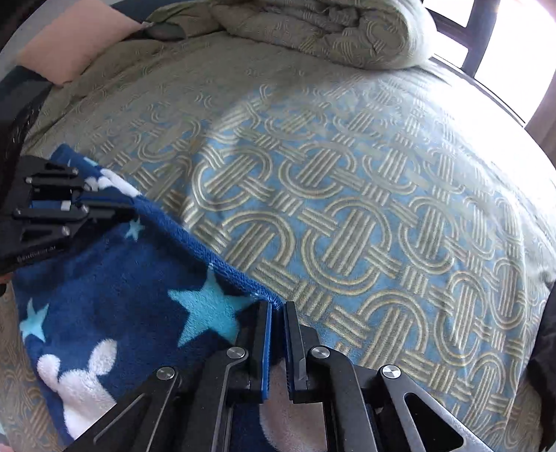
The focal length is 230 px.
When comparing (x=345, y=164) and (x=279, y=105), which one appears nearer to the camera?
(x=345, y=164)

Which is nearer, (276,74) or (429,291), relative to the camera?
(429,291)

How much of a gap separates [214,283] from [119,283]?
7.8 cm

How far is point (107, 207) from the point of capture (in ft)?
0.494

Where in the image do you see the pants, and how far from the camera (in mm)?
[129,285], 137 mm

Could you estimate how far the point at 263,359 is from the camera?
0.247 ft

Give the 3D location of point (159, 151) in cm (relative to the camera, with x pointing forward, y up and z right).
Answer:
(23.6, 9.2, -14.0)

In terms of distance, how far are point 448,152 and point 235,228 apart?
0.313 meters

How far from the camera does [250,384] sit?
0.064 meters

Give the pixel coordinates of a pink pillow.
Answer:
(69, 44)

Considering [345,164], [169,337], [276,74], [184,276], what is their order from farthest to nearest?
[276,74]
[345,164]
[184,276]
[169,337]

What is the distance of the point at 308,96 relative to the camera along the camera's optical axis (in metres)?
0.303

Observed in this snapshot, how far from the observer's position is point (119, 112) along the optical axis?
1.007 ft

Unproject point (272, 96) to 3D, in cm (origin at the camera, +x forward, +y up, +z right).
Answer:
(29.9, 19.2, -0.8)

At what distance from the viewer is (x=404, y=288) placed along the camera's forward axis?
153mm

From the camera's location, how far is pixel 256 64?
37.4 centimetres

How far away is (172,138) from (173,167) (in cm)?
6.1

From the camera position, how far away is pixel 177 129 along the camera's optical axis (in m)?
0.257

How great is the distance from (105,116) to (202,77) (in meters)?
0.200
